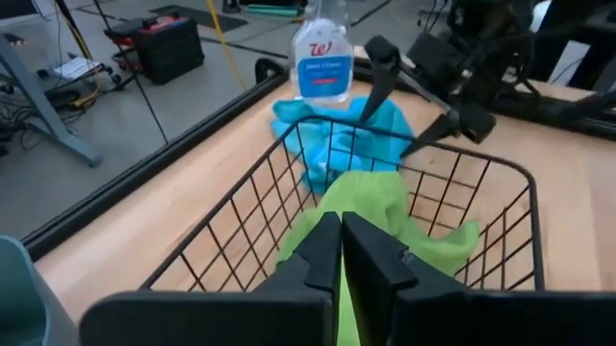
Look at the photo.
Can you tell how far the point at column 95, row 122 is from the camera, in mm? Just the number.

2206

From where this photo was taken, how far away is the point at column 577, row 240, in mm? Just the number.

359

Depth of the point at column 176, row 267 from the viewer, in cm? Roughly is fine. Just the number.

36

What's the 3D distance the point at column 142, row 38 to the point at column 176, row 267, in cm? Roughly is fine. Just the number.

255

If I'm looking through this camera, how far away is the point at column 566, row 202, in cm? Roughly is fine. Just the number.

40

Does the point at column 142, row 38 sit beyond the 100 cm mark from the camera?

yep

